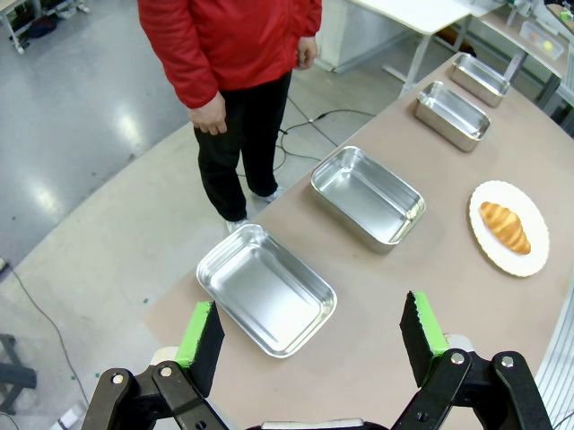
Tell me the depth offset from the spot at x=546, y=291 to the spot at x=15, y=304.
Answer: 74.5 cm.
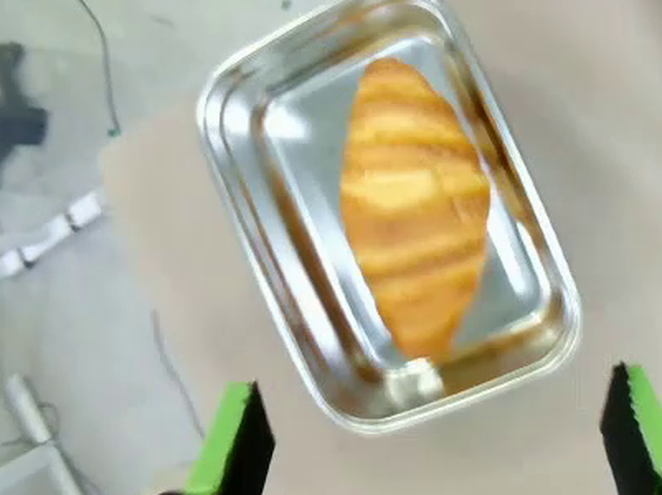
Tell me the depth offset from the bread at pixel x=411, y=218 to the spot at x=99, y=66.
Answer: 115.2 cm.
